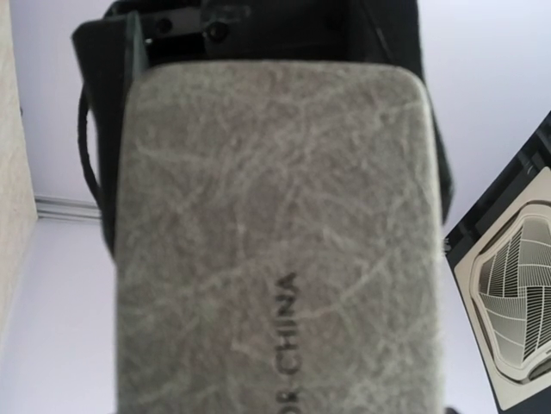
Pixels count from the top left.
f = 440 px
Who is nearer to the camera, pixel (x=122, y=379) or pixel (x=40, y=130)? pixel (x=122, y=379)
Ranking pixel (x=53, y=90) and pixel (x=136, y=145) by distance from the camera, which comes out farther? pixel (x=53, y=90)
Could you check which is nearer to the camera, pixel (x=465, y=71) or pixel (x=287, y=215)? pixel (x=287, y=215)
